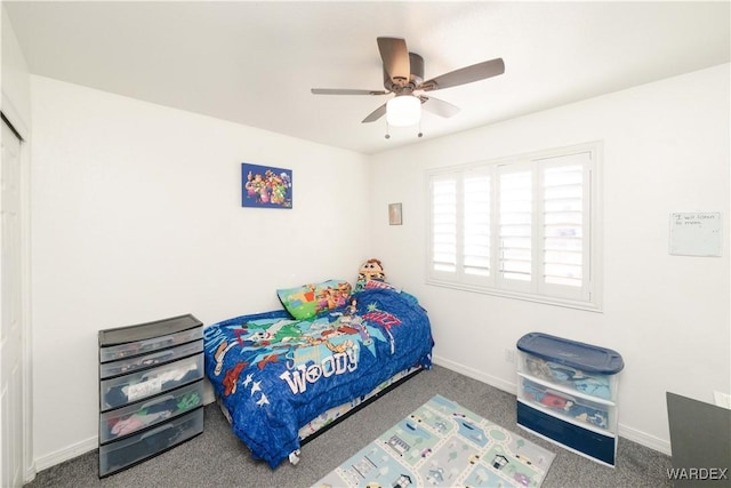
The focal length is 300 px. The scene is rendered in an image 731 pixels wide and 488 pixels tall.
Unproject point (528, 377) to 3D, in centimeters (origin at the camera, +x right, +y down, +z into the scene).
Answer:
(118, 97, 219)

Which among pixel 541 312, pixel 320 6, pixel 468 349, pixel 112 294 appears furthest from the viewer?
pixel 468 349

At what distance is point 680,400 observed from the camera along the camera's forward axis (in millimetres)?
1261

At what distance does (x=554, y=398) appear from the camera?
6.89 ft

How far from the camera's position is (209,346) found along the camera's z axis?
2.31m

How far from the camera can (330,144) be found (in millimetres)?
3389

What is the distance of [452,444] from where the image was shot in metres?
2.04

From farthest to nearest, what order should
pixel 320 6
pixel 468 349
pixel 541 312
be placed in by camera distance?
pixel 468 349, pixel 541 312, pixel 320 6

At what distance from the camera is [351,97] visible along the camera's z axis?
2.16 m

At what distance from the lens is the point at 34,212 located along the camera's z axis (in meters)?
1.82

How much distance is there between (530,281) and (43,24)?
3.38 meters

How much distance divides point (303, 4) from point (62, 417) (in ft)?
9.11

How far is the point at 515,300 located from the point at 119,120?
3.36 m

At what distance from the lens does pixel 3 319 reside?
145 cm

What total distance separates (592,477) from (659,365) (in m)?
0.86

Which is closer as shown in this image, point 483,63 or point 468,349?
point 483,63

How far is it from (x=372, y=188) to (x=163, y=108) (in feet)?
7.52

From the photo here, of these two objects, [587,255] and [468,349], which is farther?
[468,349]

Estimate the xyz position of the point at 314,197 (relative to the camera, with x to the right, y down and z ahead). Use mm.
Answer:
(-562, -518, 3336)

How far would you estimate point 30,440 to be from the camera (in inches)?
70.6

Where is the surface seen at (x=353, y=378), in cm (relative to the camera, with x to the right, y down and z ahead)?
(-9, 99, 222)

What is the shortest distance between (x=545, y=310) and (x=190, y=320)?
9.17 ft

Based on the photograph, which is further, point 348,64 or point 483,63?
point 348,64
